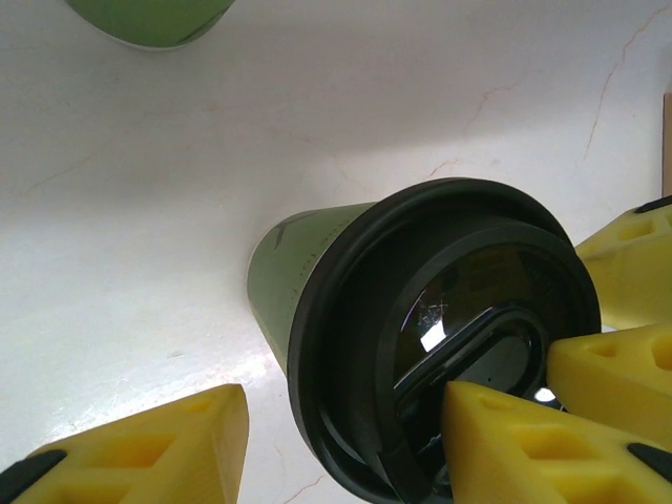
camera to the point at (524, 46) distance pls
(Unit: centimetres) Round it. approximately 25 centimetres
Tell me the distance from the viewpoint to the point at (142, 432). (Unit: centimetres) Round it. approximately 7 centimetres
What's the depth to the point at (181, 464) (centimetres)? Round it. approximately 6 centimetres
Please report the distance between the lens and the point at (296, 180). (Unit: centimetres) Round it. approximately 20 centimetres
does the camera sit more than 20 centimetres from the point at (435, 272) no
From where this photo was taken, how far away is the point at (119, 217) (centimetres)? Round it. approximately 17 centimetres
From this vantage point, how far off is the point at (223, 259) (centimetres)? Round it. approximately 19 centimetres
